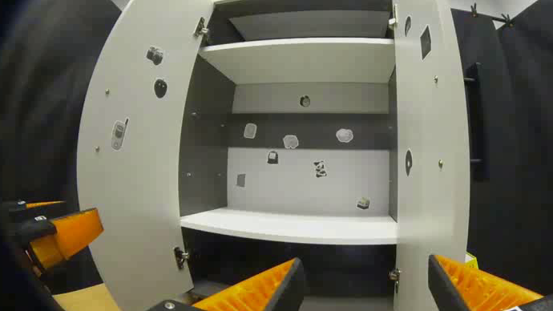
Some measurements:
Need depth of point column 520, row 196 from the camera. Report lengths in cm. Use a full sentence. Seen from the camera, point column 520, row 196 lies at a depth of 68.4 centimetres.
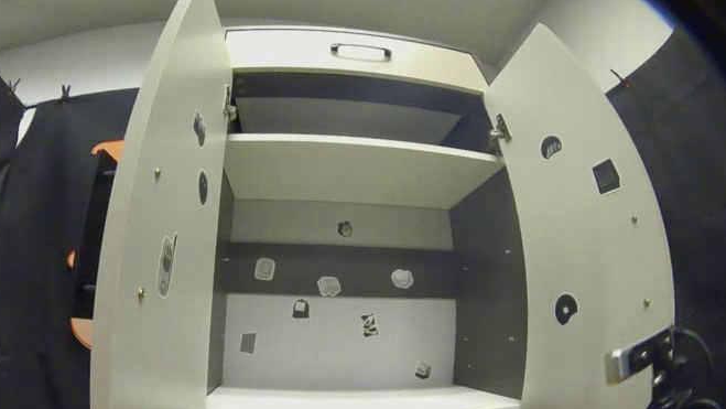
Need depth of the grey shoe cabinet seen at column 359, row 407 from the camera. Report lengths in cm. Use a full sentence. Seen from the camera, the grey shoe cabinet seen at column 359, row 407 lies at a depth of 47.1 centimetres.
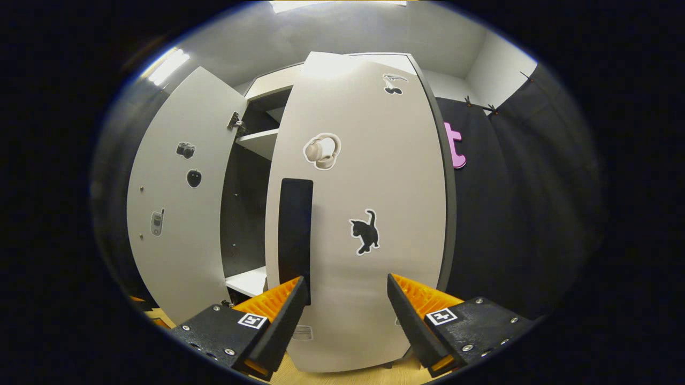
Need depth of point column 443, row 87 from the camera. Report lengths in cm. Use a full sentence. Seen from the camera, point column 443, row 87 lies at a depth of 121.2 centimetres.
